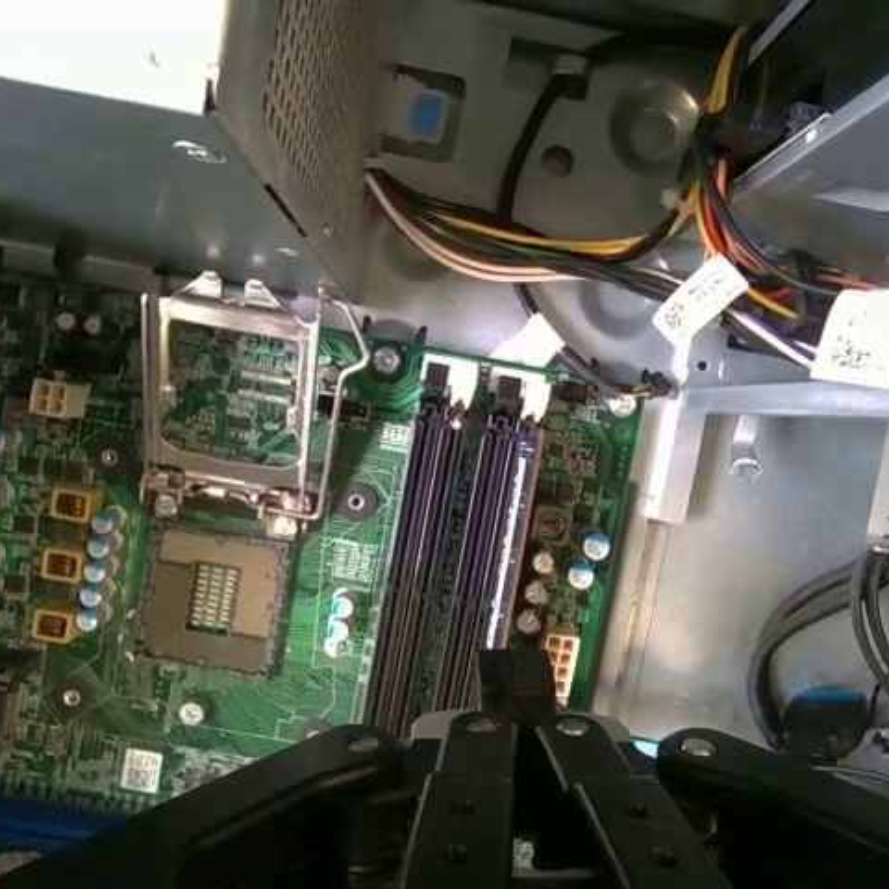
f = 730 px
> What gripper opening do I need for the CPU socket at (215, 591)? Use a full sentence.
The width of the CPU socket at (215, 591) is 4.1 centimeters.
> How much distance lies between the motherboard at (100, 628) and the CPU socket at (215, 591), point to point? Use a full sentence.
The real-world distance between the motherboard at (100, 628) and the CPU socket at (215, 591) is approximately 3.7 centimeters.
